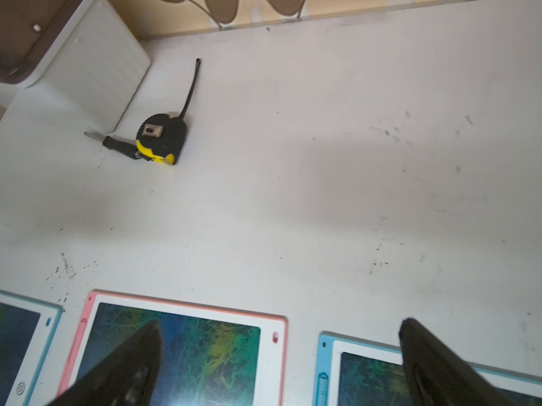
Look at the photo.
Give the straight-line distance between the tablet @ [221, 369] and the tool tip. Answer: roughly 22.5 cm
